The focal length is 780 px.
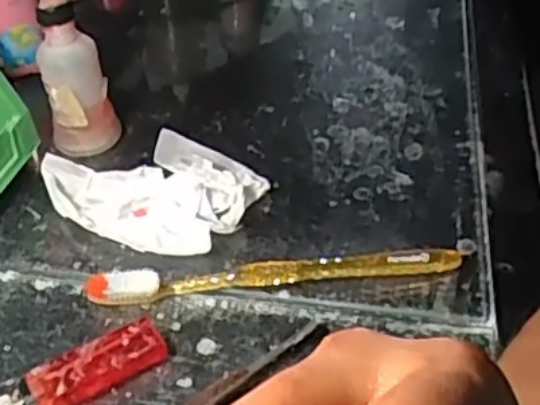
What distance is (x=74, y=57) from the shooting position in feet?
1.493

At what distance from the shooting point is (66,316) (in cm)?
40.1

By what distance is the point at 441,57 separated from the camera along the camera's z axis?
0.553 metres

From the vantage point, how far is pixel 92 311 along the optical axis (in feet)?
1.319

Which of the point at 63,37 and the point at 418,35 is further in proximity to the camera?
the point at 418,35

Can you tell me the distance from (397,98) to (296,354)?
209 millimetres

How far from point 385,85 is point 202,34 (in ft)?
0.850

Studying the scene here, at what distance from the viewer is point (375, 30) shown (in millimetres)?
587

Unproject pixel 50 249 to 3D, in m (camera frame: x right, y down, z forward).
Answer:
(-0.124, 0.027, 0.435)

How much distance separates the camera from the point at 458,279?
0.411 m

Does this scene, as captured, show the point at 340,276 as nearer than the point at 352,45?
Yes

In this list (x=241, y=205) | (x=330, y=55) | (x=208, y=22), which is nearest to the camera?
(x=241, y=205)

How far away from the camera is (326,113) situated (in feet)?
1.673

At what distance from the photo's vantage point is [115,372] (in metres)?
0.362

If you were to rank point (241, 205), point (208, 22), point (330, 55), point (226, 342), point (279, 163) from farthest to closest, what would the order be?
point (208, 22) > point (330, 55) > point (279, 163) > point (241, 205) > point (226, 342)

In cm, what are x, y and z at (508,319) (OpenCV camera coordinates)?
(11.4, 5.6, 39.5)

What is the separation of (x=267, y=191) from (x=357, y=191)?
52mm

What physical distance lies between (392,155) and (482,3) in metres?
0.610

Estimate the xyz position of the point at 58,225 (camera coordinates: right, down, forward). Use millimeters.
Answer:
(-123, 13, 448)

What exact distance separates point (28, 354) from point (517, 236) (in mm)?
259

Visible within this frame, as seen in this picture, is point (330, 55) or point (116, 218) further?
point (330, 55)

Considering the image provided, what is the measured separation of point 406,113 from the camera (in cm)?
50.8

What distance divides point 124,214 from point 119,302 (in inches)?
2.60
